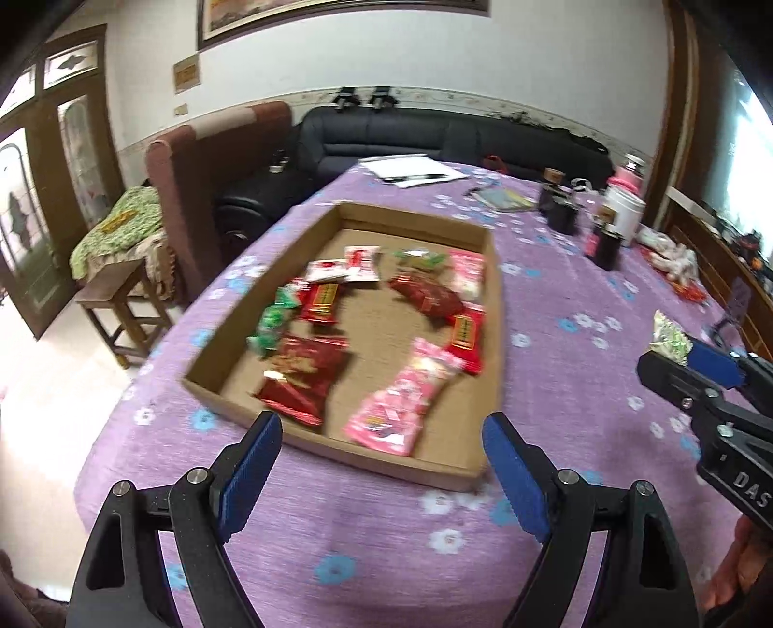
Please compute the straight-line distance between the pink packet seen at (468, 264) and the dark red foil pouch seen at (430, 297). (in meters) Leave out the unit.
0.092

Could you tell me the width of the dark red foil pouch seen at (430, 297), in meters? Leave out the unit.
0.030

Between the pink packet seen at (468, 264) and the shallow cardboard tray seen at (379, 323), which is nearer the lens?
shallow cardboard tray

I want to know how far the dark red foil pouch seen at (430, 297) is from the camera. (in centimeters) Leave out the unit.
24.4

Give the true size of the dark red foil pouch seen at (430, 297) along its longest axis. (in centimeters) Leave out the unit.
6.3

